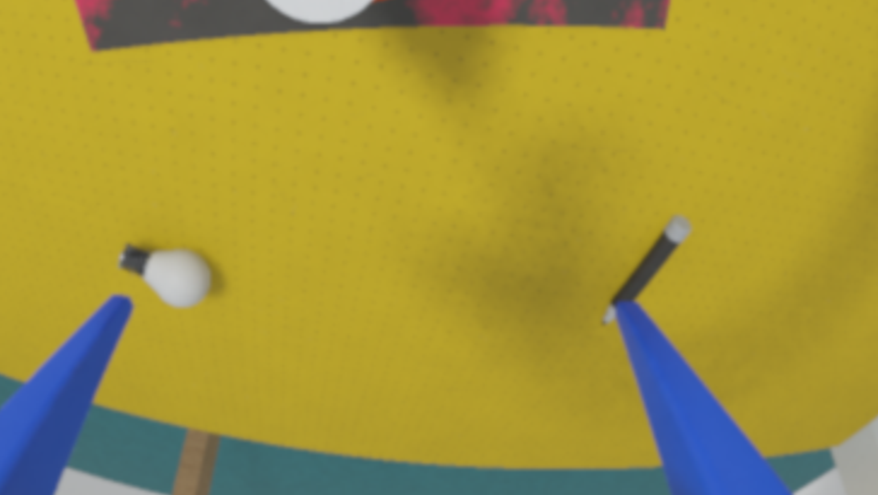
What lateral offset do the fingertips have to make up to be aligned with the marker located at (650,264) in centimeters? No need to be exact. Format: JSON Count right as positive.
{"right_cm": 20}
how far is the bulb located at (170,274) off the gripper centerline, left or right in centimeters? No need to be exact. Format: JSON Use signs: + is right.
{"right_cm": -20}
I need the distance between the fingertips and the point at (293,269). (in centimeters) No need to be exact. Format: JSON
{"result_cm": 39}
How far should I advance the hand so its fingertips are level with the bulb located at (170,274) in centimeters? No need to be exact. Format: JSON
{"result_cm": 26}
